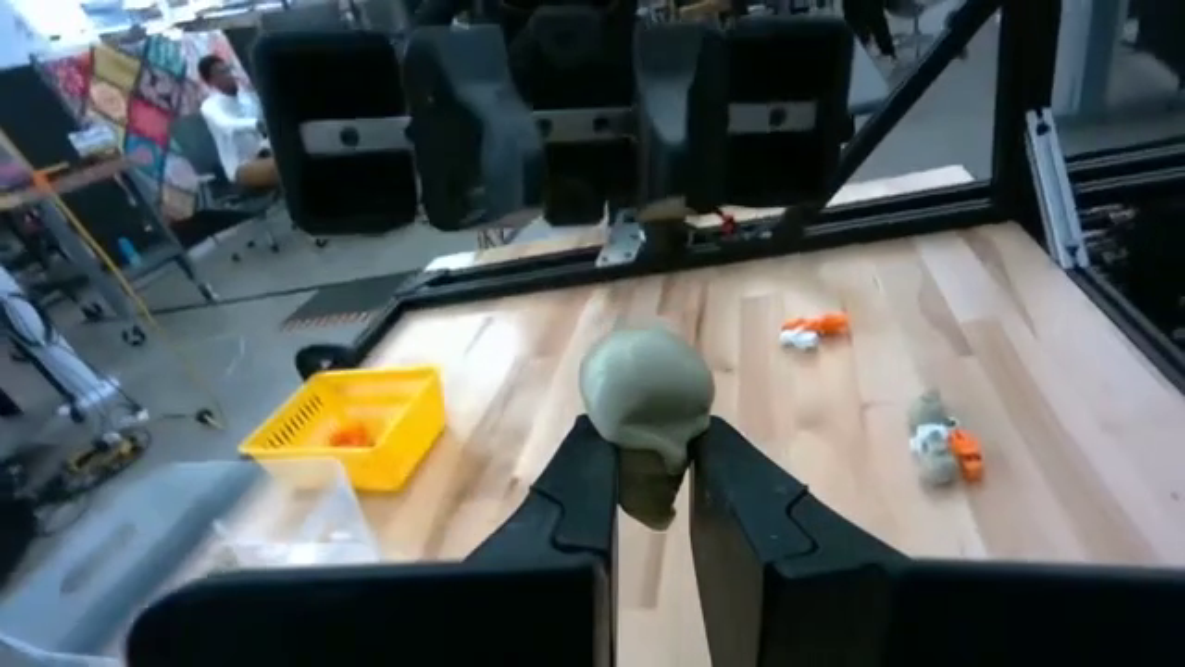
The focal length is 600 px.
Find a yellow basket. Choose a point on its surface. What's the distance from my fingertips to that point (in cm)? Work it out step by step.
Where the fingertips would meet: pixel (653, 444), depth: about 11.0 cm
Yellow basket: pixel (326, 399), depth: about 59.1 cm
Forward = object depth - fingertip depth = 59.1 - 11.0 = 48.1 cm
Right of the fingertips: about -27.8 cm
Down from the fingertips: about 4.0 cm
Total distance = sqrt(forward^2 + right^2 + down^2) = sqrt(48.1^2 + (-27.8)^2 + 4.0^2) = 55.7 cm
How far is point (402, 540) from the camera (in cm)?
44.5
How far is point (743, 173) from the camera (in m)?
0.21
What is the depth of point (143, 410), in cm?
290.7
